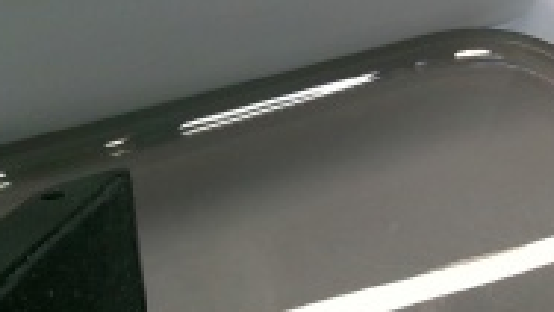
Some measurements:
which nearer the spot at column 331, row 204 vs the spot at column 92, row 228 ... spot at column 92, row 228
real distance the spot at column 104, row 298 to the spot at column 284, row 257 (cm) ... 4.2
Euclidean distance the spot at column 511, row 136 to the spot at column 145, row 148 (cm) ... 7.9
estimated depth of the spot at column 145, row 148 (cm) ... 13.1
the spot at column 331, row 204 ↔ the spot at column 92, row 228 distance (cm) ... 5.6
the spot at column 284, row 257 z distance from camera (cm) ... 11.8
viewer distance to the spot at column 511, row 136 (cm) ... 14.0
the spot at column 104, row 298 compared to the spot at column 396, row 113, nearer ... spot at column 104, row 298
